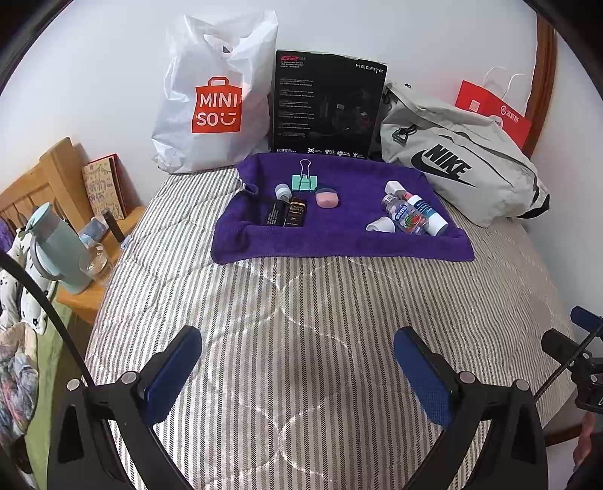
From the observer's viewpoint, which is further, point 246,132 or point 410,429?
point 246,132

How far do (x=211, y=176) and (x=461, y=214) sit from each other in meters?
0.513

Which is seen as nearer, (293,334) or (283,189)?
(293,334)

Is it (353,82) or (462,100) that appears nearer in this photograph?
(353,82)

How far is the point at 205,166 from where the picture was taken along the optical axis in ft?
1.298

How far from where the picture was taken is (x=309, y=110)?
378 mm

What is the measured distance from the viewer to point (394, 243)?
28.1cm

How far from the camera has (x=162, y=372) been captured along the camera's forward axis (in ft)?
0.224

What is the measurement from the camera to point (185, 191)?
374 millimetres

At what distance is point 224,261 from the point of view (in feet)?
0.901

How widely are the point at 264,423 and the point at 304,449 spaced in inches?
1.76

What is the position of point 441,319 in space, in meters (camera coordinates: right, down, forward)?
(0.179, 0.072, 0.243)

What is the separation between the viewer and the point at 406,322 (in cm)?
24.1

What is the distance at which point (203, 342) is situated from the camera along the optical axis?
0.708 ft

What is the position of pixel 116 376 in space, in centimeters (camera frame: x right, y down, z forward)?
(-20.2, 12.8, 17.3)

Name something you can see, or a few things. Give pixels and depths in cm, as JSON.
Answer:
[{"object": "white Miniso bag", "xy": [215, 102], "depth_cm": 29.3}, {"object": "pink case", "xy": [327, 198], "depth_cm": 34.0}, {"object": "white eraser-like block", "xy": [394, 186], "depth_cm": 36.6}, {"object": "black box", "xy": [327, 106], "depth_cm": 37.0}, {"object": "striped quilt", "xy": [301, 339], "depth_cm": 22.6}, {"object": "green binder clip", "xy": [305, 181], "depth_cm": 36.8}]

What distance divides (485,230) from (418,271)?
0.257 meters

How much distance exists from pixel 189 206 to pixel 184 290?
0.165 m
